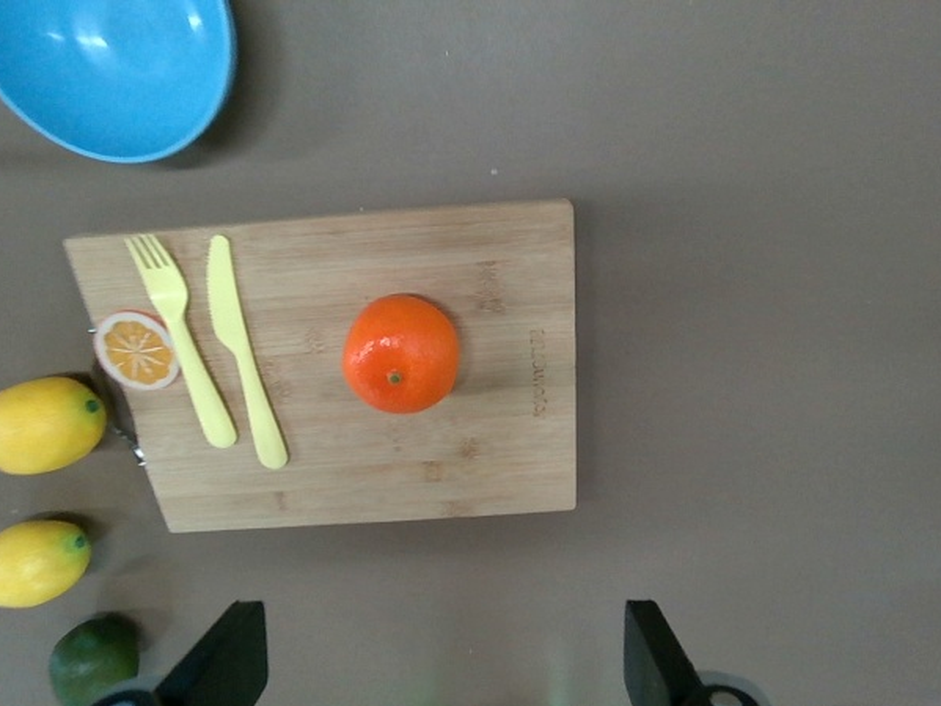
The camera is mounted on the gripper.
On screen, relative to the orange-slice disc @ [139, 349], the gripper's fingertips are lower.
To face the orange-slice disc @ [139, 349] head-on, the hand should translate 229 millimetres to the left and 63 millimetres up.
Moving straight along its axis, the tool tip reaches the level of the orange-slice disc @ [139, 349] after 259 millimetres.
